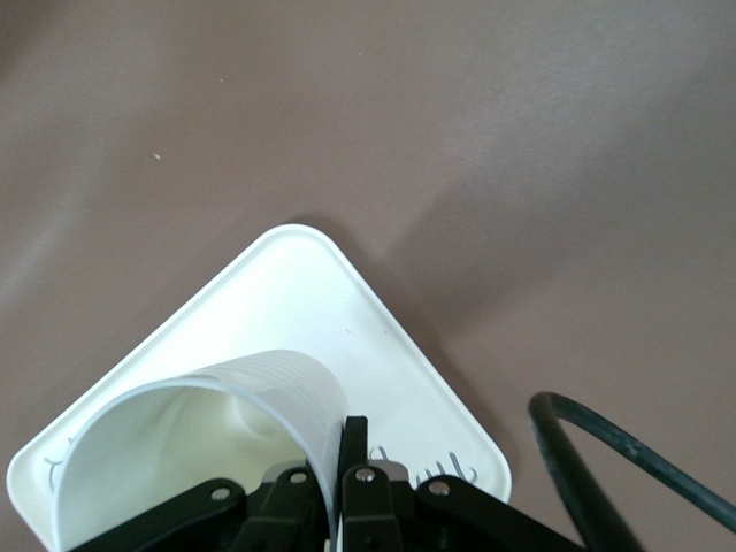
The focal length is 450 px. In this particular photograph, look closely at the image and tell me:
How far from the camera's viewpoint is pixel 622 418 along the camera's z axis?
0.257 m

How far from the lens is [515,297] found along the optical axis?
259 mm

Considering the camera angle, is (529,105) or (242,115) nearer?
(529,105)

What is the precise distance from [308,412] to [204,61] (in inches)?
9.27

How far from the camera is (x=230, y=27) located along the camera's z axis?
0.880 ft

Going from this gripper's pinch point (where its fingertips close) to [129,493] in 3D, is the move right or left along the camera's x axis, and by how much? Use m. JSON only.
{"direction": "left", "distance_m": 0.070}

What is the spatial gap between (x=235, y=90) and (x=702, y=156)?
0.880 ft

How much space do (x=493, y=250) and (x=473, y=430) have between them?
0.108 m

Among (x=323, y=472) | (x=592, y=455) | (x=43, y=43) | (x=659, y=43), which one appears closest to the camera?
(x=323, y=472)

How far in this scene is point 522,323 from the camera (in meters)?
0.260

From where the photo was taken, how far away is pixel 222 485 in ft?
0.365

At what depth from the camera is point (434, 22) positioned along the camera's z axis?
0.250 metres

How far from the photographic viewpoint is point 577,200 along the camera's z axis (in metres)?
0.248

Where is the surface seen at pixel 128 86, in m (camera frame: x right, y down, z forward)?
(-0.156, -0.123, 0.283)

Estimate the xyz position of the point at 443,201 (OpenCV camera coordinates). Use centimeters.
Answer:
(4.2, -4.4, 26.0)

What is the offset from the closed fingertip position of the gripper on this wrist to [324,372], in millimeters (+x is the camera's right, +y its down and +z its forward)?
(-17, -3, 103)

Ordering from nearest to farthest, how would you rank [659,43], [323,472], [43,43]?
1. [323,472]
2. [659,43]
3. [43,43]

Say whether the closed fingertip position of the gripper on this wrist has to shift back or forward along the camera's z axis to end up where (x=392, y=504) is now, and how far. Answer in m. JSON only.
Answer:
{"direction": "back", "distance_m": 0.059}

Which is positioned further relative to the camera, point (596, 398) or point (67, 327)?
point (67, 327)

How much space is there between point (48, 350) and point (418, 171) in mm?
284

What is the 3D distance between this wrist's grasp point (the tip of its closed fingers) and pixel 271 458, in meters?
0.051

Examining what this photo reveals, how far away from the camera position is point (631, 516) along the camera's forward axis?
0.260 meters

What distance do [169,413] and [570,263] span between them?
8.52 inches

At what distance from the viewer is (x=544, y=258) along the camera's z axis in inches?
10.02

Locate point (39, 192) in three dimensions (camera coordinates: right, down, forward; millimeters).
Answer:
(-226, -58, 300)

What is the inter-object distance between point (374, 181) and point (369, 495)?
7.55 inches

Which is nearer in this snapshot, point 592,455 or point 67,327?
point 592,455
